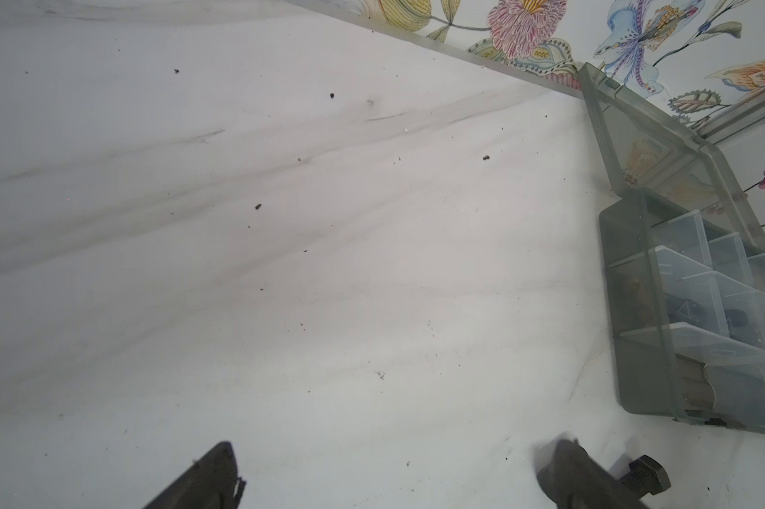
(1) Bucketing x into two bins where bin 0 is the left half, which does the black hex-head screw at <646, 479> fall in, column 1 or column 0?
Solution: column 1
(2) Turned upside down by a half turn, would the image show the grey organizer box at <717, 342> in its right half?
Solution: no
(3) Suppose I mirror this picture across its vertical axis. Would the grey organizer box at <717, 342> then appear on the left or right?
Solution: left
